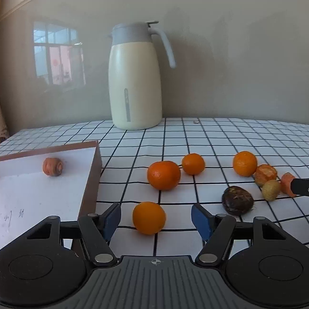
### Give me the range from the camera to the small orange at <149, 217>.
Its depth is about 16.0 cm.

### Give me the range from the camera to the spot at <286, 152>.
Its depth is about 30.7 cm.

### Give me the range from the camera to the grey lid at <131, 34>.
Its depth is about 34.1 cm.

